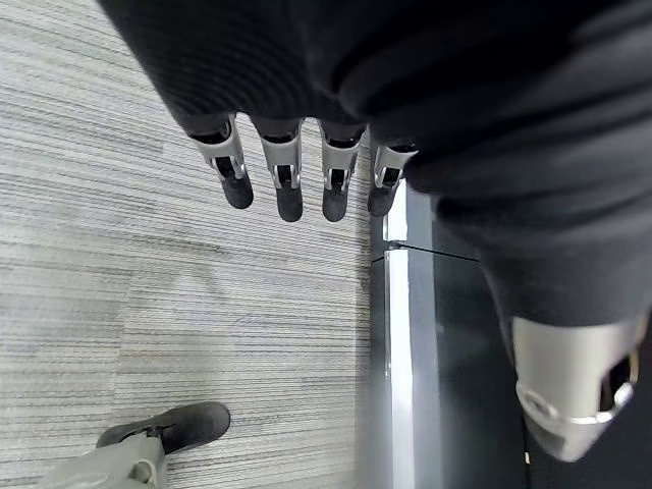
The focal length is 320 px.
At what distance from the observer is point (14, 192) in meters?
0.429

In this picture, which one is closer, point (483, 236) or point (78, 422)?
point (483, 236)

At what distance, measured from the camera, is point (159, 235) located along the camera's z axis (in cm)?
48.6

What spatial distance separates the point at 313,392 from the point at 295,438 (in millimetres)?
76

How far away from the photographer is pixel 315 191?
0.597 meters

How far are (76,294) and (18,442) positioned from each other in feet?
0.635

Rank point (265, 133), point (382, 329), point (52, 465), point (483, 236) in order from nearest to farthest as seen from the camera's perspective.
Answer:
point (483, 236) → point (265, 133) → point (52, 465) → point (382, 329)

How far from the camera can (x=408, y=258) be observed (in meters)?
0.558

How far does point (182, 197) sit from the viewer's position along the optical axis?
0.505 meters

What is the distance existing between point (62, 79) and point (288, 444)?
2.171ft

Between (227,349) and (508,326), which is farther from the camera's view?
(227,349)

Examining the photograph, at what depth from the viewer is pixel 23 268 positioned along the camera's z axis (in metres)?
0.421

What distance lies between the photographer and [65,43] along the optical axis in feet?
1.571

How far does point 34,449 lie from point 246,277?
1.126 feet

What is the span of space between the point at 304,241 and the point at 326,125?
45.3 centimetres

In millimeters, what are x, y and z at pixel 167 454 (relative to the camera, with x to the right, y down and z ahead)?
(-239, 278, 462)

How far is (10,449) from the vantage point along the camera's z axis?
0.391 m

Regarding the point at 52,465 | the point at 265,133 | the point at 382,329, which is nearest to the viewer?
the point at 265,133

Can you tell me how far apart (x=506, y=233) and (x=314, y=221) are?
53.6cm

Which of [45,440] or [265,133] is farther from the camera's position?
[45,440]

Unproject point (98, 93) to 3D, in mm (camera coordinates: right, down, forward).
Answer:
(-357, -258, 485)

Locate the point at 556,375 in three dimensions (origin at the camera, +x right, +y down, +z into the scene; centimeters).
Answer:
(4.9, 2.5, 7.0)

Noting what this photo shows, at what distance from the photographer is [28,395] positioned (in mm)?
406
